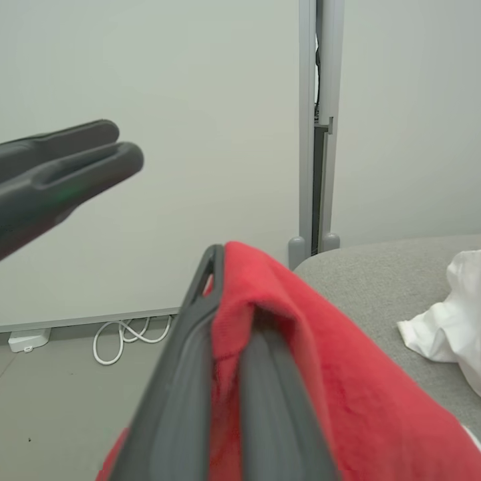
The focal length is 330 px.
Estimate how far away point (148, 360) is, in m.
0.79
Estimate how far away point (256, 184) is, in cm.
70.3
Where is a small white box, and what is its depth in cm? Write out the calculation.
Location: (25, 339)
Edges: (9, 343), (48, 339)
Span in the image = √((48 − 9)² + (343 − 339)²) = 39 px
Actual span ≈ 9.7 cm
Depth = focal length × actual span ÷ span in the image = 330 × 9.7 ÷ 39 = 82.1 cm
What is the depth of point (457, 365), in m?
0.26
